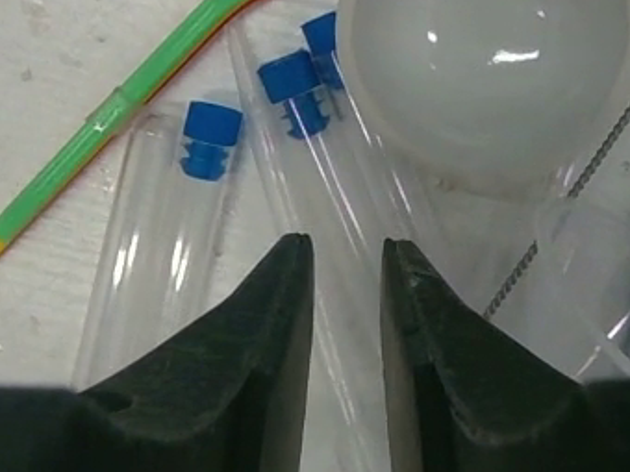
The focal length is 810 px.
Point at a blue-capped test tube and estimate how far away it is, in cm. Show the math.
Position in the image: (151, 300)
Edges: (106, 237), (213, 261)
Size in the image = √((213 − 106)² + (261 − 237)²) = 110 px
Real size ≈ 2.7 cm
Depth = focal length × real size ÷ size in the image = 810 × 2.7 ÷ 110 = 19.9 cm
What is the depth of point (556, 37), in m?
0.176
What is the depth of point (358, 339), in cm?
20.1
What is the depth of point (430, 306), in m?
0.105
